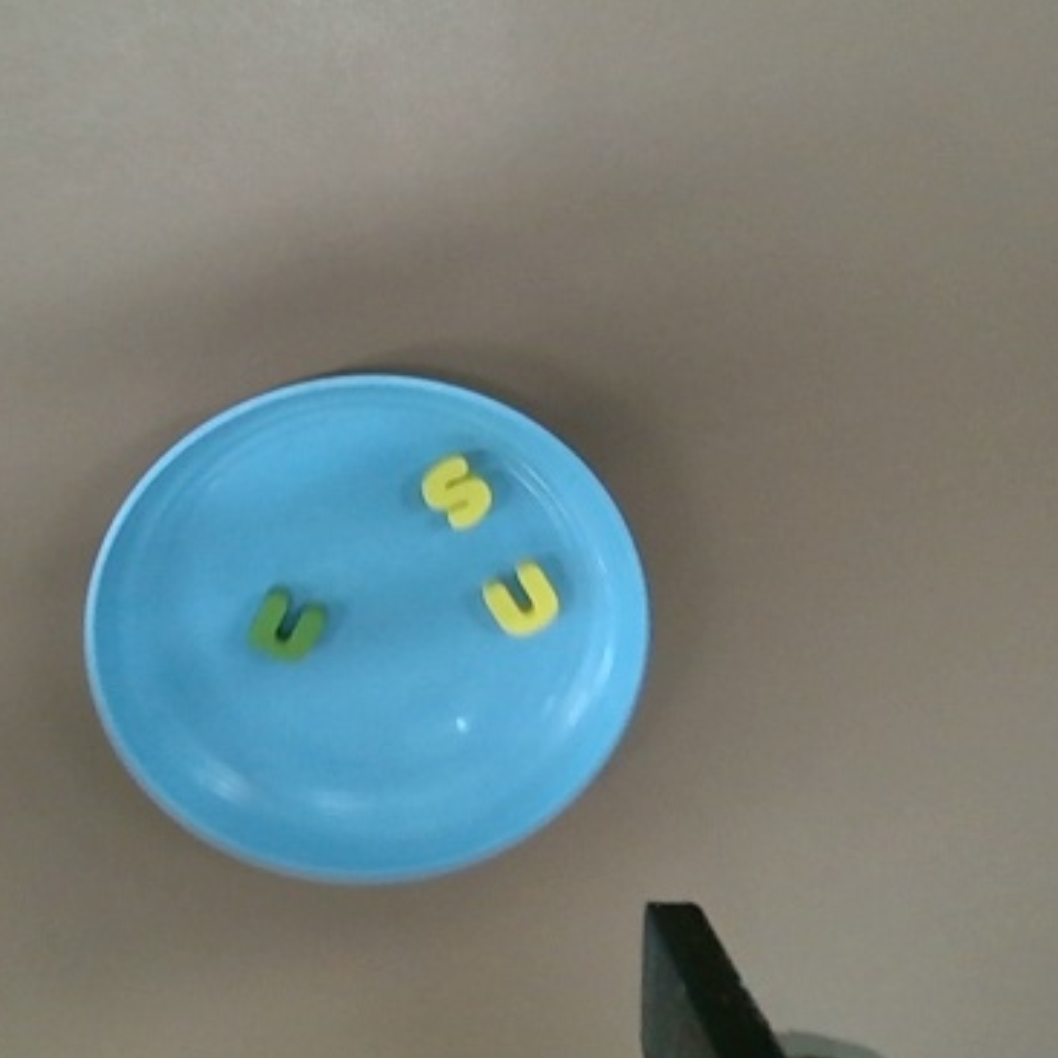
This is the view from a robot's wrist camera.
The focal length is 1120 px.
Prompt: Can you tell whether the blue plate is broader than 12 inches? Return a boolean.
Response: false

